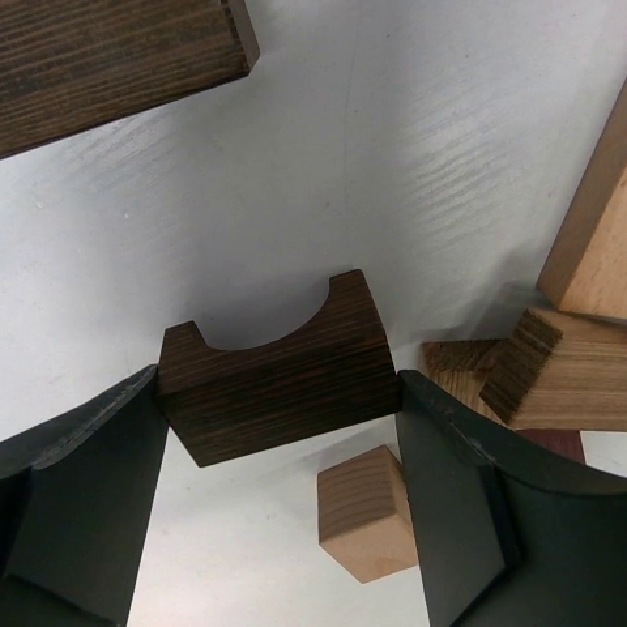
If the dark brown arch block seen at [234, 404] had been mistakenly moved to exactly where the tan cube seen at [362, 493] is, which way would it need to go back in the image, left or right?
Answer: left
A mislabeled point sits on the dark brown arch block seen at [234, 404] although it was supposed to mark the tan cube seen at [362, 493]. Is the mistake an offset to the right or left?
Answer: left
